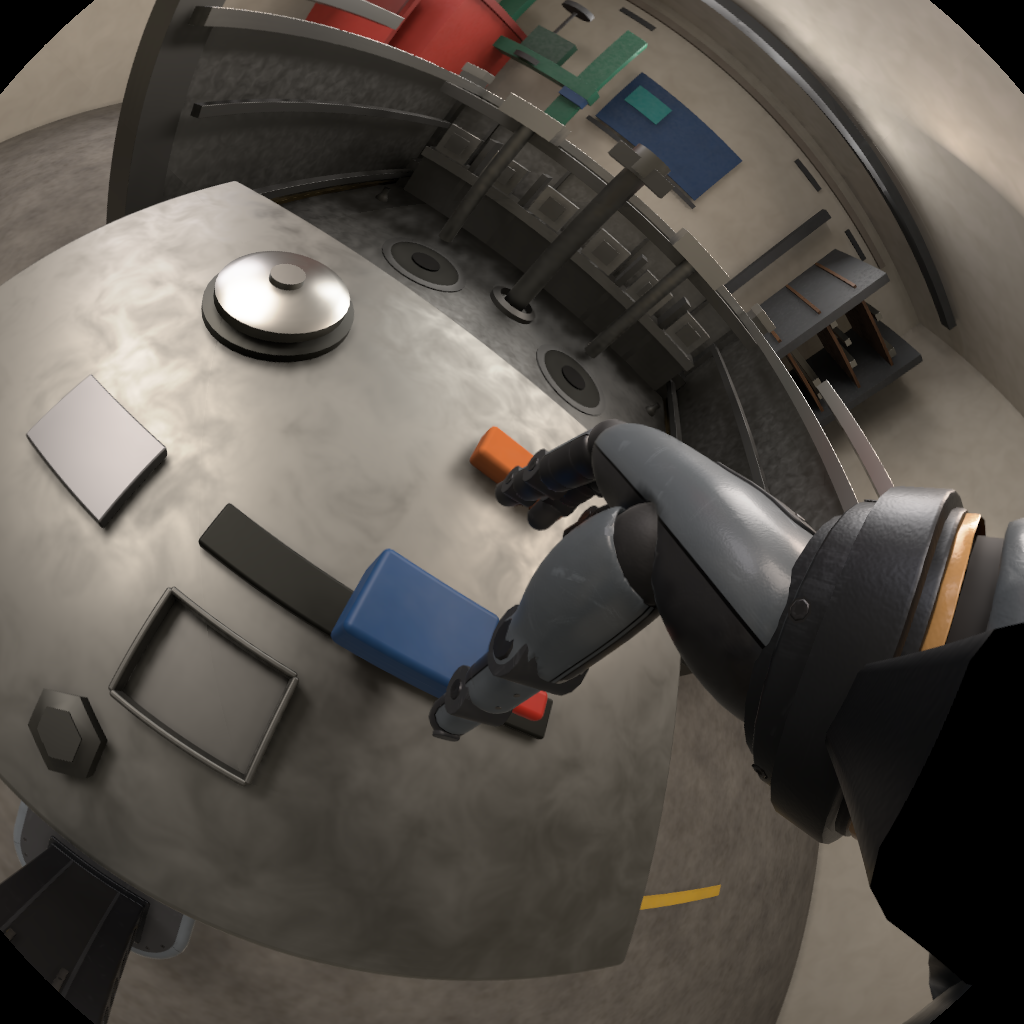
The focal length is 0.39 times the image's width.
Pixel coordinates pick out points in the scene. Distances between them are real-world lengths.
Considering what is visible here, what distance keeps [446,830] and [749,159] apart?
7.356 meters

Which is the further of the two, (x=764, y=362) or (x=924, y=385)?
(x=924, y=385)

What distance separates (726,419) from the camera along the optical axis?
7.565 ft

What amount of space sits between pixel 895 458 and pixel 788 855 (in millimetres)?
5240

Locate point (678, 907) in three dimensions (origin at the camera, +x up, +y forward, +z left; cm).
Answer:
(-189.6, 110.6, -79.8)

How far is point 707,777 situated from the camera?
1.605 meters

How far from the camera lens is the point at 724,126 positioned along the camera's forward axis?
3.252 m

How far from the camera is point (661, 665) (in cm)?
46.2

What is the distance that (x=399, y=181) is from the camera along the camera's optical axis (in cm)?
226.2

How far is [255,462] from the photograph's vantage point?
0.274m

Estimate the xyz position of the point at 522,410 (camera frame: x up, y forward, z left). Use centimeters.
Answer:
(13.5, 51.7, -1.4)

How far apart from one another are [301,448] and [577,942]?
53.9cm

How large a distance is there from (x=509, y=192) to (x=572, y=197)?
0.618m

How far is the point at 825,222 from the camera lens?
12.086 feet

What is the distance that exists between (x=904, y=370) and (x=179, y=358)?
657.3cm

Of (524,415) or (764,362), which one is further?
(764,362)

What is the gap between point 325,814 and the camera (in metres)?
0.193

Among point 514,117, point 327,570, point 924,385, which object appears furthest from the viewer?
point 924,385

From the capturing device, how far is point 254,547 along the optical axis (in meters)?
0.241

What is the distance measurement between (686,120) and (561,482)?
22.819 ft

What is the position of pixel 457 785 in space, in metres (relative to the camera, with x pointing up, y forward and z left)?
(-0.212, 0.257, 0.042)

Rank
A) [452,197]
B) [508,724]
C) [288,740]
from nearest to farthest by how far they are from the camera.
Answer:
1. [288,740]
2. [508,724]
3. [452,197]
